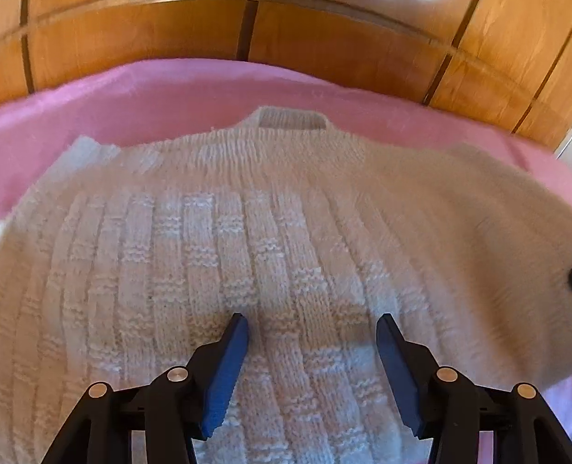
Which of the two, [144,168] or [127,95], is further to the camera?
[127,95]

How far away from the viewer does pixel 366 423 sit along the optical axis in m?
0.097

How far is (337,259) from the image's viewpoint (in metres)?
0.141

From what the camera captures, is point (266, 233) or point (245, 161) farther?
point (245, 161)

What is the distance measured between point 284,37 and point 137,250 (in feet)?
1.285

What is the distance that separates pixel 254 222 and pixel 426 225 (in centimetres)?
10.8

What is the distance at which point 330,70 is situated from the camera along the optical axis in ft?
1.391

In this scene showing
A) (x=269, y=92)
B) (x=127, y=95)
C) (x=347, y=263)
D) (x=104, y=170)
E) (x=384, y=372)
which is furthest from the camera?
(x=269, y=92)

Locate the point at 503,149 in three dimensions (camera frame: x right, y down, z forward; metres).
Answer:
(0.431, -0.178, 0.433)

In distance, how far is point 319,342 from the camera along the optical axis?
0.384ft

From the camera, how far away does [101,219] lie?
14.1 cm

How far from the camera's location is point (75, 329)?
0.329ft

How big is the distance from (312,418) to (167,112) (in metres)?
0.293

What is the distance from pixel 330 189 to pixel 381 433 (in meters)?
0.140

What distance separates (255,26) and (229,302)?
40.2cm

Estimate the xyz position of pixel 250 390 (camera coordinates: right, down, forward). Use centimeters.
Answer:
(-1.6, 6.3, 10.2)

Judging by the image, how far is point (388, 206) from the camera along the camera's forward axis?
0.173 meters

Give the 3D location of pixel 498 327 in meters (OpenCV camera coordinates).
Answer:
(0.126, 0.056, 0.128)

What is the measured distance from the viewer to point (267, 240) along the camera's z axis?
144 mm

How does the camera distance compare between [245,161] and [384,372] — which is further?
[245,161]

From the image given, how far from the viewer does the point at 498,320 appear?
0.131 metres

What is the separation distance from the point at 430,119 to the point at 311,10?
262 millimetres

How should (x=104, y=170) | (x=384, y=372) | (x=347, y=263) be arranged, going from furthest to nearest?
1. (x=104, y=170)
2. (x=347, y=263)
3. (x=384, y=372)
